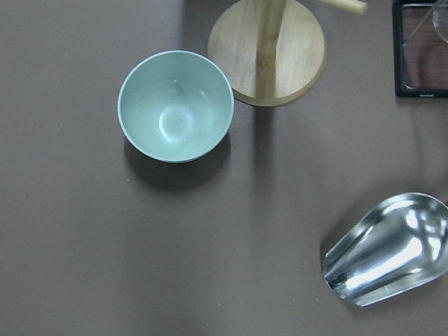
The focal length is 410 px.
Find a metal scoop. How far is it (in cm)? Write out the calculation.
Pixel: (389, 252)
Opposite edges: (384, 200), (418, 286)
Size in the image = √((418 - 384)² + (286 - 200)²) = 92 px
Real size ≈ 10.0 cm
Depth = focal length × real size / size in the image = 410 × 10.0 / 92 = 44.6 cm
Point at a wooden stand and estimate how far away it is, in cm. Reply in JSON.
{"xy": [264, 49], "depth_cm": 50.5}
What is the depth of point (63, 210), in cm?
51.3
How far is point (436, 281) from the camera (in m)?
0.466
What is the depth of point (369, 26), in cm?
52.2
